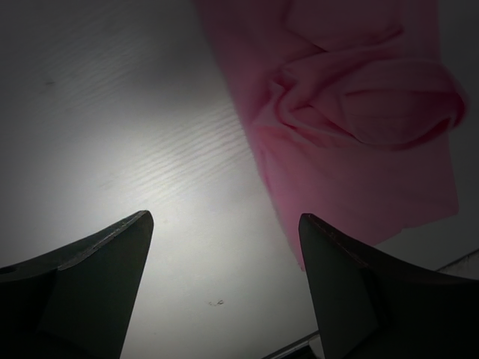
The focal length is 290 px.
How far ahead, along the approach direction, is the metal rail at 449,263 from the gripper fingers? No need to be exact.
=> 9 cm
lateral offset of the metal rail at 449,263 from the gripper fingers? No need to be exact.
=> right 30 cm
